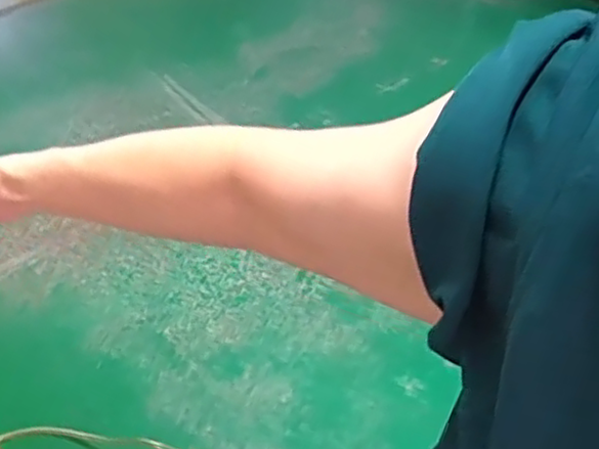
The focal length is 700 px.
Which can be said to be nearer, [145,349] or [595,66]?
[595,66]

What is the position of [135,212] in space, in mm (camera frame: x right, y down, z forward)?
(-108, -8, 447)

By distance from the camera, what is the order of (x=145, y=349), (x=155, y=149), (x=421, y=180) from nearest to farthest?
(x=421, y=180) → (x=155, y=149) → (x=145, y=349)

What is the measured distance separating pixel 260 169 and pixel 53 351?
4.276ft

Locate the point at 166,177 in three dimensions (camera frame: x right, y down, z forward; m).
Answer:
(-0.082, -0.029, 0.420)

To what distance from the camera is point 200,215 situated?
42.3cm

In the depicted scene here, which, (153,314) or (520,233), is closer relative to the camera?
(520,233)

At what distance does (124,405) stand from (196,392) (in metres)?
0.16

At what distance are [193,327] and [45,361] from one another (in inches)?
13.94

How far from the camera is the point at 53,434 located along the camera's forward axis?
4.569 ft

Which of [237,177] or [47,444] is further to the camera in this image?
[47,444]

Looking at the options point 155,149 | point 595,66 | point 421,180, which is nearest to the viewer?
point 595,66

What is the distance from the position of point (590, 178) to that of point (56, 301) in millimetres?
1681

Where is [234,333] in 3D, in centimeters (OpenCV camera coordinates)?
(-15.6, 26.2, 164.9)

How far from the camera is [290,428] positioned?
57.65 inches

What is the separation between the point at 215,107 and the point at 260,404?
1.10m

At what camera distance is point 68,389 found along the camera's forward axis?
145.5 centimetres

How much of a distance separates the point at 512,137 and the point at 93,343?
1.50 metres

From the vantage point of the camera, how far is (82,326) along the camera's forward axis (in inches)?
62.36

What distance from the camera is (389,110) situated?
2235 mm

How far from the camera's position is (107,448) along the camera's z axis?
1.40 metres

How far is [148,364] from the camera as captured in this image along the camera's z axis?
1.56 metres

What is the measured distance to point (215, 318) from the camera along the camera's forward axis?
1.67 m
